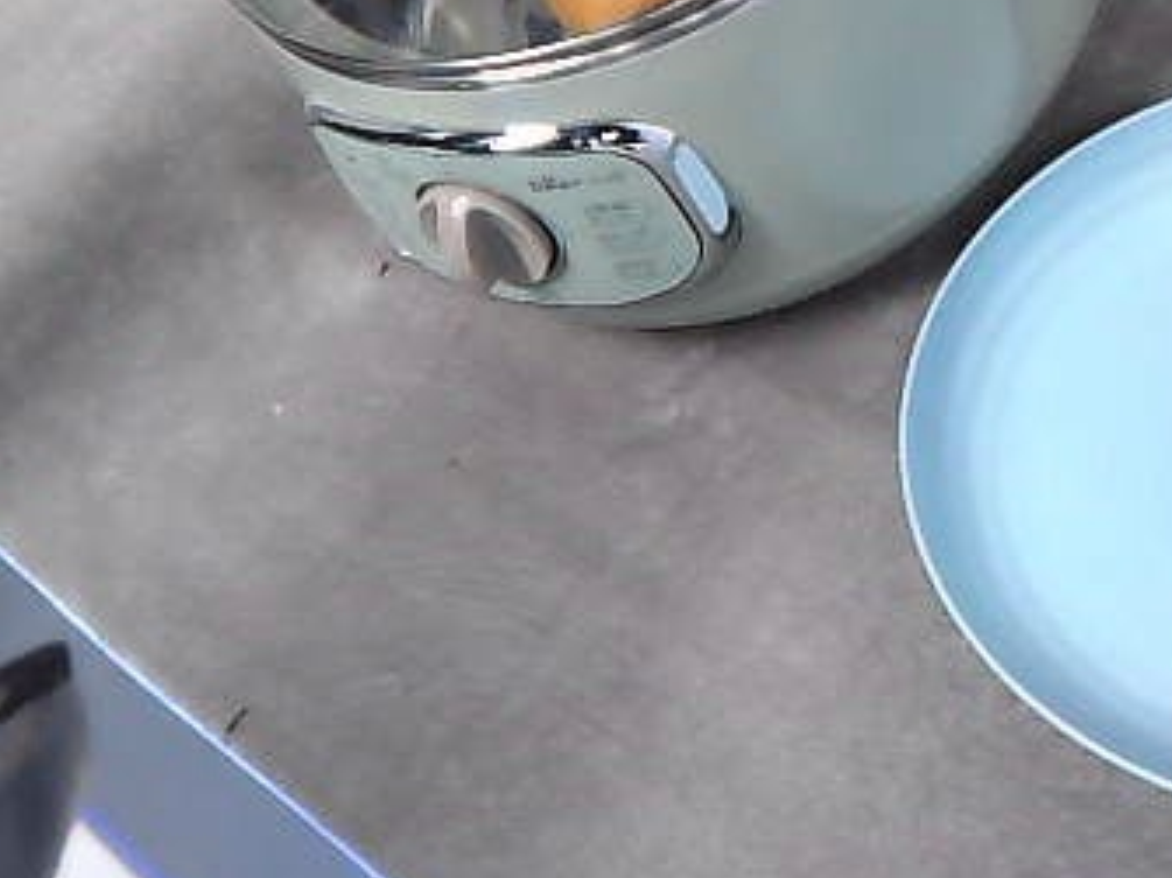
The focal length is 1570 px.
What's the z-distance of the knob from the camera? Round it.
41 centimetres
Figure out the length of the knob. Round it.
4 centimetres
